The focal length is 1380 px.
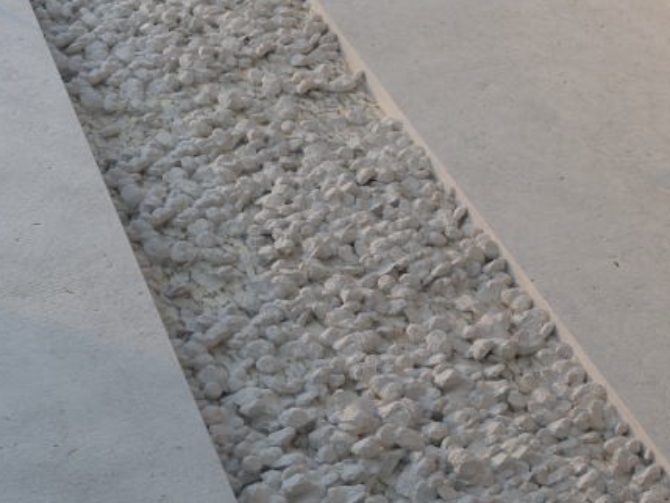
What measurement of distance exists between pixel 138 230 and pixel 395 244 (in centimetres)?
58

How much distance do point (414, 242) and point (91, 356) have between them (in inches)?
34.4

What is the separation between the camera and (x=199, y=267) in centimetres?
302

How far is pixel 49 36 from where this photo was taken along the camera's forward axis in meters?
3.71

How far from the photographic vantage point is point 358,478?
2515 millimetres

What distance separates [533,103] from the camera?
3.68 metres

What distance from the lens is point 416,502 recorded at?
2.48m

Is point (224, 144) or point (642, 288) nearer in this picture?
point (642, 288)

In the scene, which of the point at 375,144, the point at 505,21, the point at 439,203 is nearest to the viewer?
the point at 439,203

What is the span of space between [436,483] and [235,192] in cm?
101

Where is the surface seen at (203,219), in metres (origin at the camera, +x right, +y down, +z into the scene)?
(-0.30, -0.07, 3.12)

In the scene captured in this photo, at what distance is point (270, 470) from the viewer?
96.9 inches

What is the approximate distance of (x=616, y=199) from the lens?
11.0 feet

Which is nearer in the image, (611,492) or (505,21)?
(611,492)

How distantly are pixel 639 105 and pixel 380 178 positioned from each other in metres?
0.80

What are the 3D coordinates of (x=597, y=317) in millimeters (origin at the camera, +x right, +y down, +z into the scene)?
(540, 141, 2960)

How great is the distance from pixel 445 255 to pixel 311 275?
0.31 metres

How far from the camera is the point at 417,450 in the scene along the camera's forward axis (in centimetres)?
260

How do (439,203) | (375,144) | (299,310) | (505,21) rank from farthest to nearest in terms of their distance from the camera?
(505,21), (375,144), (439,203), (299,310)

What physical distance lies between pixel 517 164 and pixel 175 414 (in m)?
1.30

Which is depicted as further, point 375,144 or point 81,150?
point 375,144

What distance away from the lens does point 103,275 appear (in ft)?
9.09

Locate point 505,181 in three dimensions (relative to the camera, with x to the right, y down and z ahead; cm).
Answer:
(40, -16, 335)
